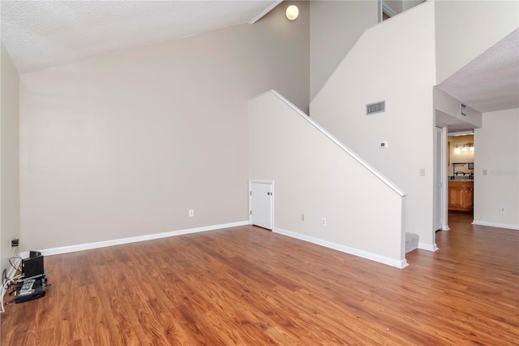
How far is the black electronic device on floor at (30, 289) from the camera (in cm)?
242.3
